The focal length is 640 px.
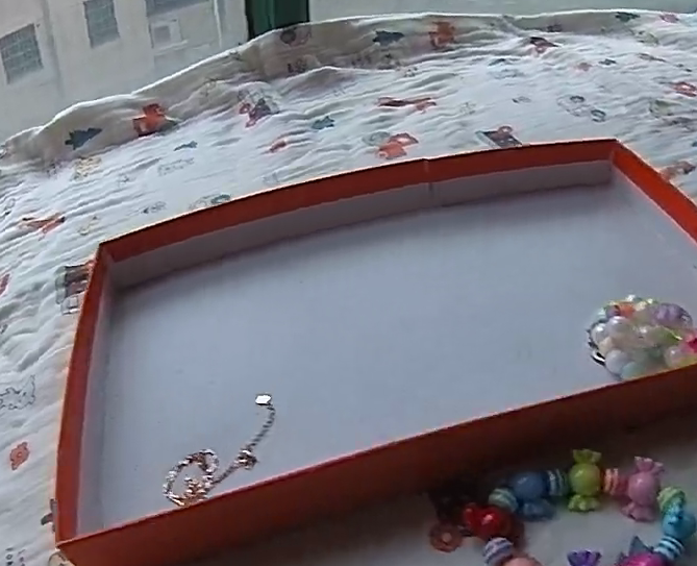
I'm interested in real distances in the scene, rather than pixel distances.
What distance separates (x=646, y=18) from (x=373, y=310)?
0.573m

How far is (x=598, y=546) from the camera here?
182mm

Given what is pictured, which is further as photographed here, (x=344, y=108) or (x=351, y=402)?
(x=344, y=108)

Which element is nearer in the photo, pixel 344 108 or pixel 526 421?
pixel 526 421

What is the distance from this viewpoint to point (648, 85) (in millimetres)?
518

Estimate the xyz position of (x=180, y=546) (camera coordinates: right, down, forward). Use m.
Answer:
(-0.060, 0.082, 0.197)

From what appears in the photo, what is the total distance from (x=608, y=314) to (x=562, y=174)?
0.474 ft

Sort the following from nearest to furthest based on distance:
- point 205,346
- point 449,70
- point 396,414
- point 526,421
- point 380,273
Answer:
point 526,421
point 396,414
point 205,346
point 380,273
point 449,70

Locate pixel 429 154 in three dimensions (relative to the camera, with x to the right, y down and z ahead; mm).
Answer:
(50, -86, 423)

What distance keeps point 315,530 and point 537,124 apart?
1.149 feet

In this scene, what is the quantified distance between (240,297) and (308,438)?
0.105 m

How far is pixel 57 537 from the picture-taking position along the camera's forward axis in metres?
0.187

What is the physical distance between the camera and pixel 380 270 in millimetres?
320

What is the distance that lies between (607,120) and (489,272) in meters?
0.228

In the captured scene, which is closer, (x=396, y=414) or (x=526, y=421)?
(x=526, y=421)

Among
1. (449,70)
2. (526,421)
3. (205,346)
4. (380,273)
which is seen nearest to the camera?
(526,421)

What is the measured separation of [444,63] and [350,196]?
0.923ft

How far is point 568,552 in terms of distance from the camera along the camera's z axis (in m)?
0.171

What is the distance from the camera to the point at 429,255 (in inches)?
12.86

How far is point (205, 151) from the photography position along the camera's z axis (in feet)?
1.558

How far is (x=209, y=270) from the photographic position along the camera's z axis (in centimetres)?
34.6

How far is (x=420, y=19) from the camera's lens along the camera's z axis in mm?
598

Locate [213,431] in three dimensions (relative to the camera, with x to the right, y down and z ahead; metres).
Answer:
(-0.056, 0.056, 0.252)
